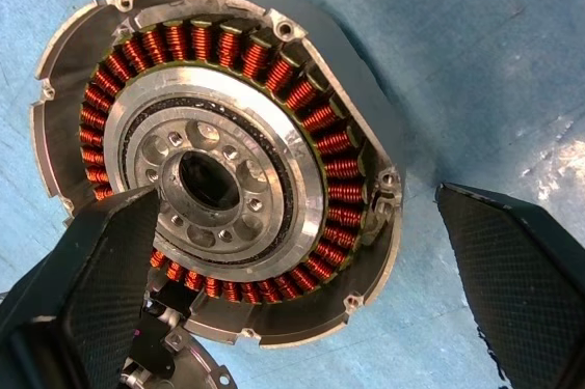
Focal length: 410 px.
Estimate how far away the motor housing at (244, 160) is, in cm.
9.2
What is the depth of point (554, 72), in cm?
8.6
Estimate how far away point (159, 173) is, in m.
0.10
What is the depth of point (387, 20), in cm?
9.3
